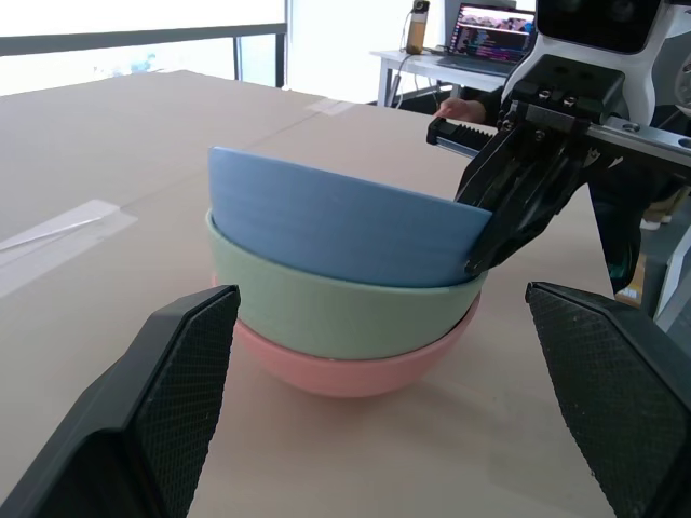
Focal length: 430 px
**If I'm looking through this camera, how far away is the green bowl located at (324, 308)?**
Relative to the camera, the green bowl located at (324, 308) sits at a depth of 16.2 centimeters.

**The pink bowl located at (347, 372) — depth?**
The distance between the lens and the pink bowl located at (347, 372) is 17.8 centimeters.

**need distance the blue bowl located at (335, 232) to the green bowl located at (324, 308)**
Measured point to point, the blue bowl located at (335, 232) and the green bowl located at (324, 308) are 3.2 centimeters apart.

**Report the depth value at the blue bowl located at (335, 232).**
The z-distance from the camera to the blue bowl located at (335, 232) is 14.8 centimeters.

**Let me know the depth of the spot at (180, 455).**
The camera's distance to the spot at (180, 455) comes out to 6.8 centimeters.

